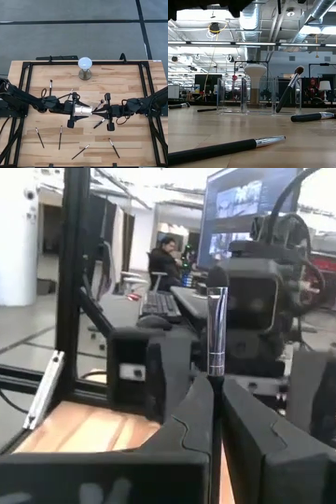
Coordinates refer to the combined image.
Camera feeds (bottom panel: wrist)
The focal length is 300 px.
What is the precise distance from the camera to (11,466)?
0.122 feet

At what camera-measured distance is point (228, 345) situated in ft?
0.67

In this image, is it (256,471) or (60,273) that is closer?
(256,471)

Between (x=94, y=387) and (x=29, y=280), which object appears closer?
(x=94, y=387)

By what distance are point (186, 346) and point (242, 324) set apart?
0.136ft

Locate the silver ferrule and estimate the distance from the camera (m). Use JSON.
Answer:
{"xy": [216, 345], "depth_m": 0.106}

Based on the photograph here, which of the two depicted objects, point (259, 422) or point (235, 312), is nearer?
point (259, 422)

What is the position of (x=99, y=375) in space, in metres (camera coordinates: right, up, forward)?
(-0.163, -0.095, 0.738)

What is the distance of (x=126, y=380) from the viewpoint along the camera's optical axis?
211 millimetres

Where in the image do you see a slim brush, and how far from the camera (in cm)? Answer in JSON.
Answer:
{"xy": [216, 308], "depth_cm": 10.7}

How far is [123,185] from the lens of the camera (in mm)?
4726

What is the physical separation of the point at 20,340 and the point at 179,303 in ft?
8.23

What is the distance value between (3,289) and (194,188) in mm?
3020

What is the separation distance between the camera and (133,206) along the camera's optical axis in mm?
4793

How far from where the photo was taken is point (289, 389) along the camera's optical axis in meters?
0.18

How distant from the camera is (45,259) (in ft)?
16.24

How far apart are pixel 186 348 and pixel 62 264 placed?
435 mm

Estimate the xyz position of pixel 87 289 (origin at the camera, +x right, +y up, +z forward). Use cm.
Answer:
(-14.9, 8.8, 57.6)

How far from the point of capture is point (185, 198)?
4.57 m
